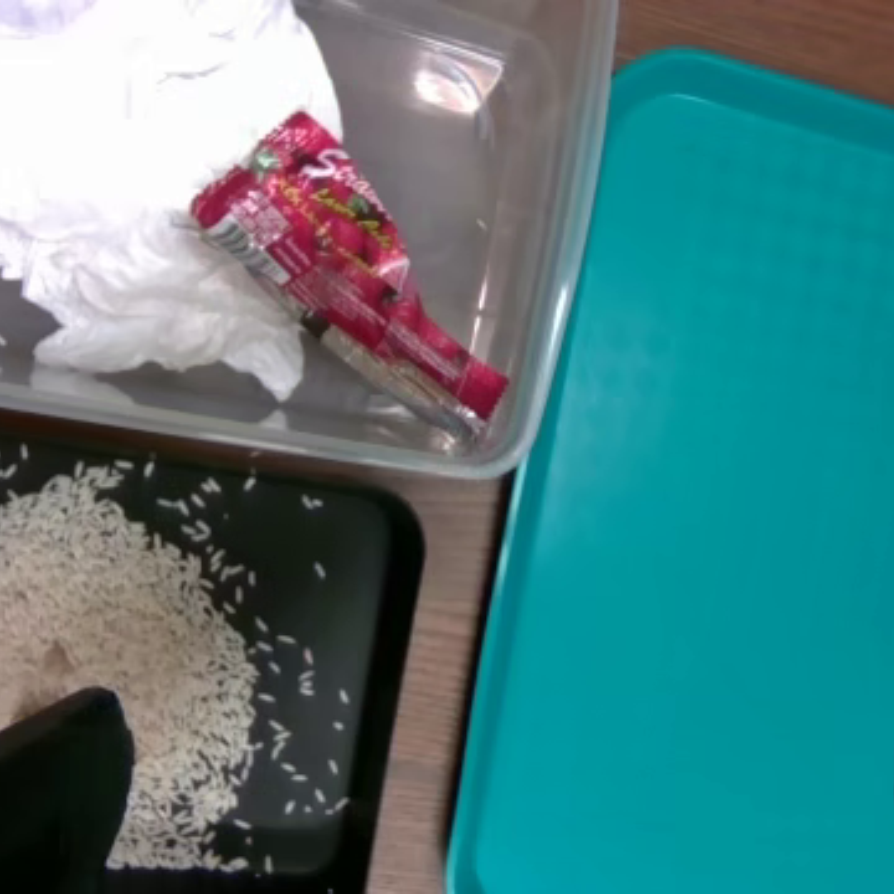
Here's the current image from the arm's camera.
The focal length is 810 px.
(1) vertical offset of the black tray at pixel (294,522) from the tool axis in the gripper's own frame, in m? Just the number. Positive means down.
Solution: 0.103
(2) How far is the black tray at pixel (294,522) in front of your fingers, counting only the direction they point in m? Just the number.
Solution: 0.218
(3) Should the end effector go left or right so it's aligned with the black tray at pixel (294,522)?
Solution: left
